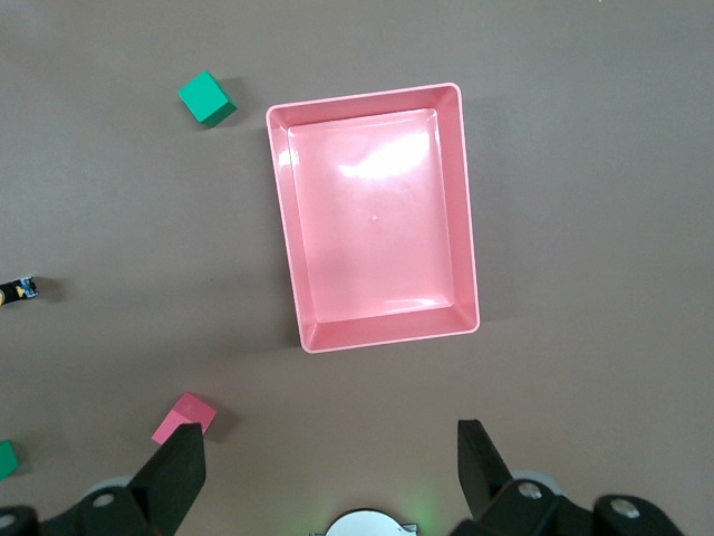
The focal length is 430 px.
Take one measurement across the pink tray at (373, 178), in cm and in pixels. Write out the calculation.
True size ~ 32.6 cm
Edges: (362, 95), (393, 341)
Apparent size = sqrt((393 - 362)**2 + (341 - 95)**2) = 248 px
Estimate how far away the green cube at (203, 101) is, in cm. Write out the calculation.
True size ~ 5.2 cm
Edges: (191, 112), (222, 88)
Apparent size = sqrt((222 - 191)**2 + (112 - 88)**2) = 39 px
Depth = focal length * true size / apparent size = 430 * 5.2 / 39 = 57.3 cm
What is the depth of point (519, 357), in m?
0.694
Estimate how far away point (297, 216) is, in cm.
63.6
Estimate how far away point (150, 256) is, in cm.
65.3
